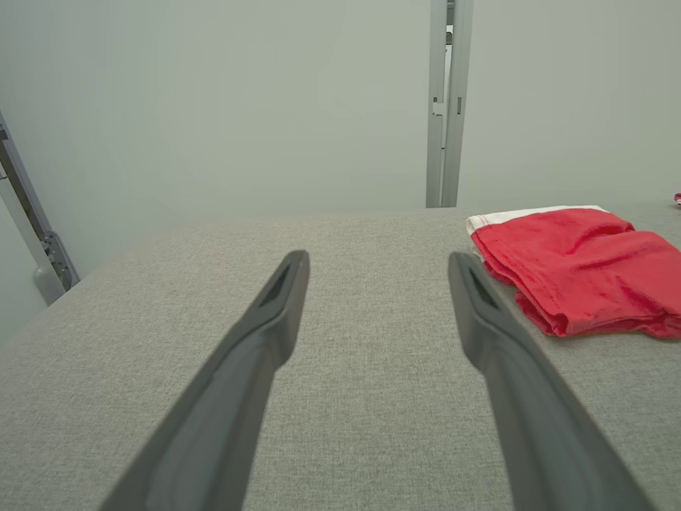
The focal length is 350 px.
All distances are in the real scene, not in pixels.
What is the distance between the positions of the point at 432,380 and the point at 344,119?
2.118 ft

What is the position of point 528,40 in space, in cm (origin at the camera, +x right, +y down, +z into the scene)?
(38.0, -43.7, 64.8)

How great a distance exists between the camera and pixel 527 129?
73.3cm

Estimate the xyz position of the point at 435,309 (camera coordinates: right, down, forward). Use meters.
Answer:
(0.086, 0.048, 0.306)

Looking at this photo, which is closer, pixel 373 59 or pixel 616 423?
pixel 616 423

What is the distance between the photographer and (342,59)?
698mm

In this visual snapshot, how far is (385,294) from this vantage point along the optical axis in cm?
33.1

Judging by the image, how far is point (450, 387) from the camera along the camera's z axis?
0.242 metres

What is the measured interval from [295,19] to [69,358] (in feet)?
2.233

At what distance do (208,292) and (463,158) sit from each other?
64.5cm

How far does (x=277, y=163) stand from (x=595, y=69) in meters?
0.720

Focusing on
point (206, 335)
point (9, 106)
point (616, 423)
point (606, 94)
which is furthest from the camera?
point (9, 106)

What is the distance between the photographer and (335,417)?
23.5cm

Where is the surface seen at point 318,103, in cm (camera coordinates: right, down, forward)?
(-4.8, -33.3, 74.4)

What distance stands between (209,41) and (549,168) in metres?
0.799

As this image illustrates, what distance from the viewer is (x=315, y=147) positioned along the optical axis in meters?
0.792

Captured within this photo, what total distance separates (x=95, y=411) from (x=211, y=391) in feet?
0.870

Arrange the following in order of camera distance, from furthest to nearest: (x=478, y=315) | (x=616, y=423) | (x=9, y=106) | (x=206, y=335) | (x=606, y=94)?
(x=9, y=106), (x=606, y=94), (x=206, y=335), (x=616, y=423), (x=478, y=315)

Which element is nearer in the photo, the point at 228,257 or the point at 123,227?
the point at 228,257

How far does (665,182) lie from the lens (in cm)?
76.6

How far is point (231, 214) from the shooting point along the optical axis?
892 mm

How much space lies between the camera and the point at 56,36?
0.711 meters

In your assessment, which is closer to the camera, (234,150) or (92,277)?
(92,277)
